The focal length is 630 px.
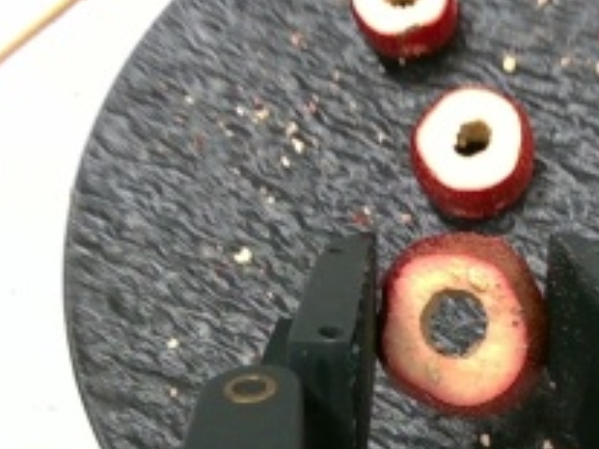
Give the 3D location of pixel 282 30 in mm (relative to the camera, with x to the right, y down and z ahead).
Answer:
(-4, -59, 194)

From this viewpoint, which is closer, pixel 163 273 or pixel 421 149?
pixel 421 149

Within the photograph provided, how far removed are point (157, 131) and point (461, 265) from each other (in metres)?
0.124

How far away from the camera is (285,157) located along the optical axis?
0.609ft

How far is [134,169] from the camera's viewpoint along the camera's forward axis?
194 mm

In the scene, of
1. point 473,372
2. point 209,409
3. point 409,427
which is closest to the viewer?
point 209,409

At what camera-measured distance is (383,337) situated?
0.329 ft

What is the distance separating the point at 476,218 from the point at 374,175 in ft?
0.103

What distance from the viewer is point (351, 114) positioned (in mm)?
182

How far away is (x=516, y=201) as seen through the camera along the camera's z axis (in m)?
0.157

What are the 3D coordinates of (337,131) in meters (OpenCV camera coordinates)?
(0.012, -0.027, 0.182)

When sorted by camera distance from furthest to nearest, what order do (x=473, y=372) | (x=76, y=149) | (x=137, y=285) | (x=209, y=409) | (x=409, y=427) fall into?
1. (x=76, y=149)
2. (x=137, y=285)
3. (x=409, y=427)
4. (x=473, y=372)
5. (x=209, y=409)

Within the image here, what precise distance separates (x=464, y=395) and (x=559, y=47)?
0.361 feet

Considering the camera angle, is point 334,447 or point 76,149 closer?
point 334,447

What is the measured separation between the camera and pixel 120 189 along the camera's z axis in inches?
7.57

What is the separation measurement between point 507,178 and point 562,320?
0.192 feet

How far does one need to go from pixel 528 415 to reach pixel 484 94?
77 millimetres

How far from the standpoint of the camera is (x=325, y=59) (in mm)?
189

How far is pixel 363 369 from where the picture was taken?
0.080m

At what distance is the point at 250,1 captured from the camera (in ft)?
0.647

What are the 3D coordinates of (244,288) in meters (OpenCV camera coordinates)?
(-0.014, 0.017, 0.177)

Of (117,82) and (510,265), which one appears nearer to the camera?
(510,265)

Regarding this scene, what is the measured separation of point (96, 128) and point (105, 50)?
0.179 feet
